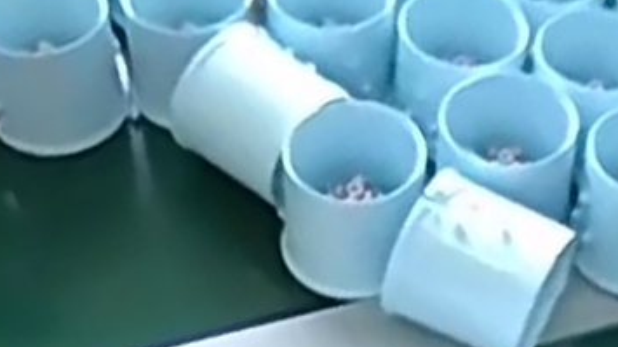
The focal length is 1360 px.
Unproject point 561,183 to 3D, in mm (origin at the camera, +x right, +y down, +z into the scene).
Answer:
(94, 4, 504)

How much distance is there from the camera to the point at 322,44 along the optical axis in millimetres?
552

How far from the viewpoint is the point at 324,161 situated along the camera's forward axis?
0.52 m

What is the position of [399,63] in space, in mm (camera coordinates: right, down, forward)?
(37, -44, 553)

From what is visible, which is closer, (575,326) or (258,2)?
(575,326)

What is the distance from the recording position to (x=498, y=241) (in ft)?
1.50

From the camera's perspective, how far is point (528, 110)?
0.53 meters

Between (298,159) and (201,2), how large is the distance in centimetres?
9.4

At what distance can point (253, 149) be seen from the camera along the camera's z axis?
514 mm

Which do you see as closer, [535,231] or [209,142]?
[535,231]

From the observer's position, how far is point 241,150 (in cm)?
51.9

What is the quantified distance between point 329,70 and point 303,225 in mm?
77

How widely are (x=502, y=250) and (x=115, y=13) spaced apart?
0.655ft

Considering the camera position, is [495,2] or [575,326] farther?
[495,2]

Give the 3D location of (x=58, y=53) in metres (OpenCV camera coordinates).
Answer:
(-0.099, -0.047, 0.563)

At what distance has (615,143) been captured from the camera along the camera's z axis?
1.677 feet

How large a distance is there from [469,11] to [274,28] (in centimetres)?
8.1

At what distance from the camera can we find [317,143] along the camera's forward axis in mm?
521

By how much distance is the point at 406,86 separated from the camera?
0.55 meters

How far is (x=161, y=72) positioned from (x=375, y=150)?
0.349ft

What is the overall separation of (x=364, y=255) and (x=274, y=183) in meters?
0.04
